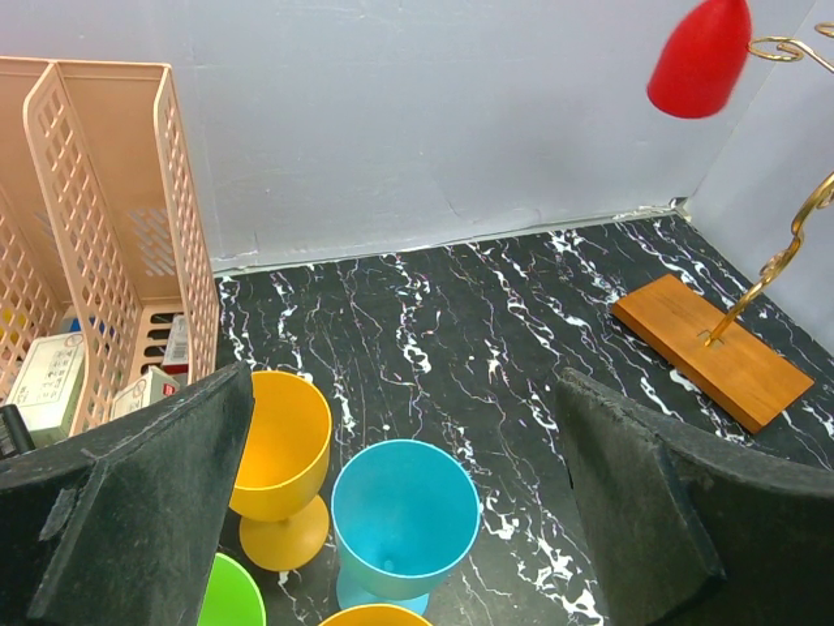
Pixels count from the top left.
### How far is it from the fingertips to the green cup (mm)? Digits only.
200

